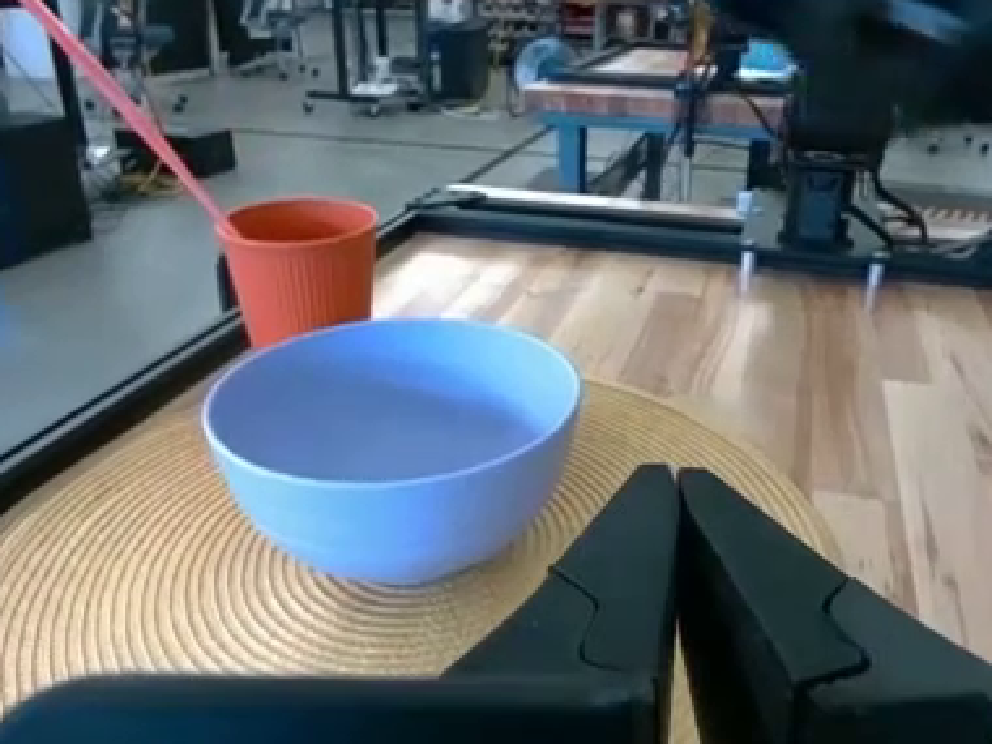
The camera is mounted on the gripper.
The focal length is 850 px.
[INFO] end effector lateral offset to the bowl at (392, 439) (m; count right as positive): -0.115
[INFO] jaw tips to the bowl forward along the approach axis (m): 0.269
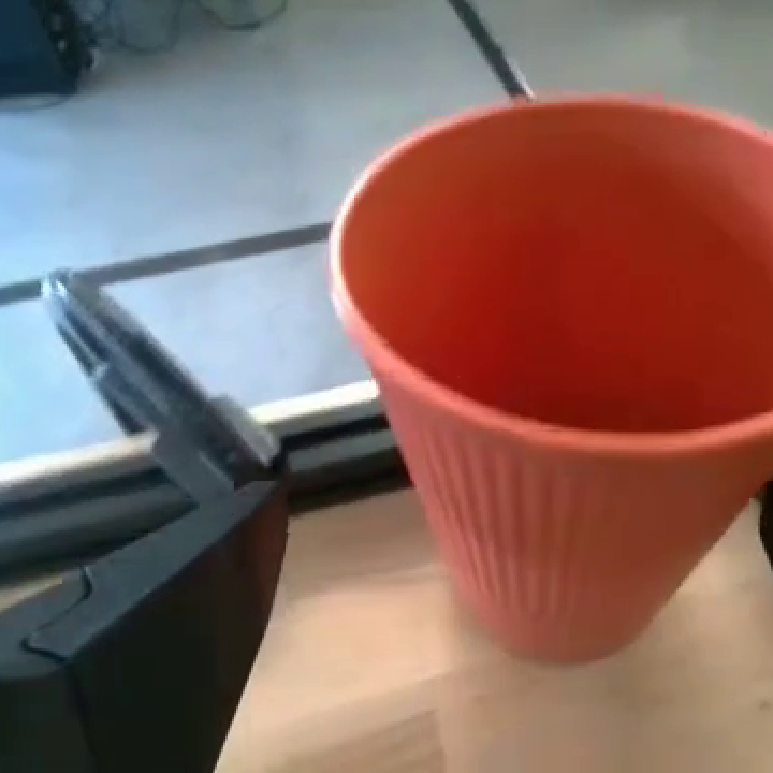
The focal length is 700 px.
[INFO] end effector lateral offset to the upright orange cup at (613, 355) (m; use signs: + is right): 0.021
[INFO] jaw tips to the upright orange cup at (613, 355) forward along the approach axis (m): 0.050
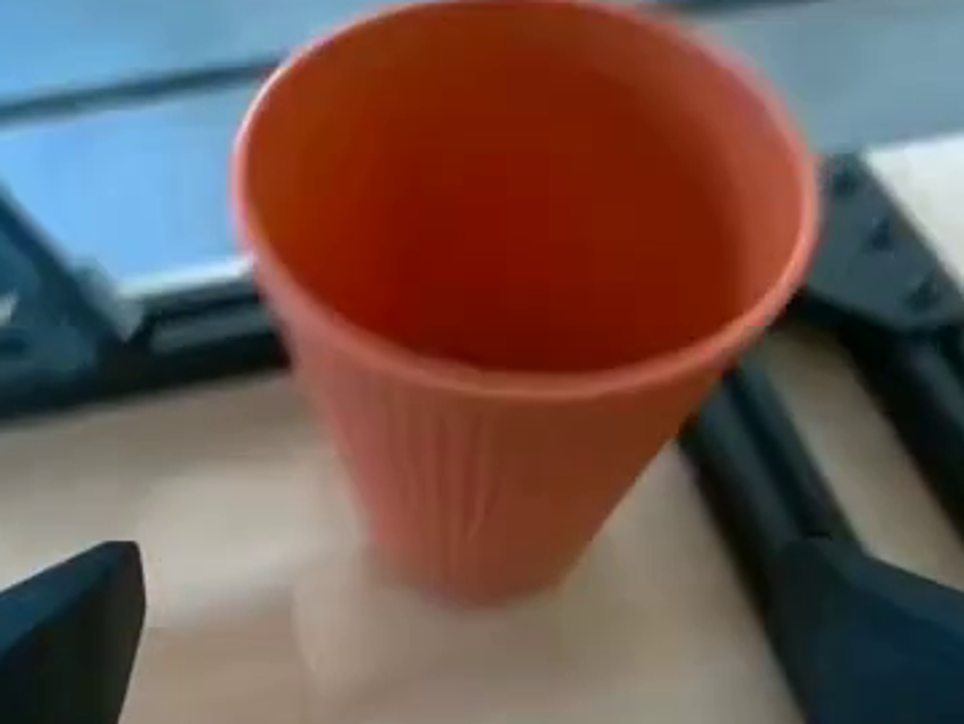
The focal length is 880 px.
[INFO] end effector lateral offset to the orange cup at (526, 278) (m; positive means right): 0.017
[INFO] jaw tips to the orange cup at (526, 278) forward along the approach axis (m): 0.082
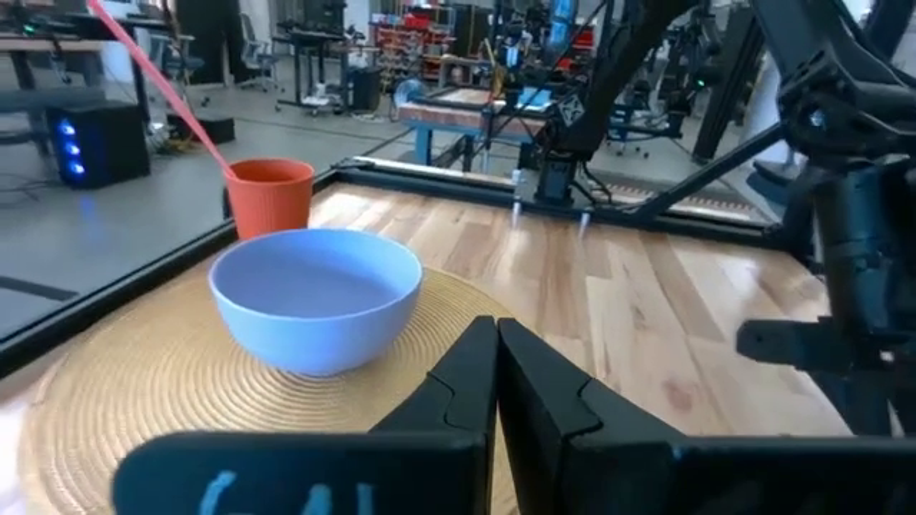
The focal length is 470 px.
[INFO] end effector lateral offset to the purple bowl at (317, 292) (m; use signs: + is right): -0.136
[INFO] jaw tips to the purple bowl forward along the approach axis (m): 0.269
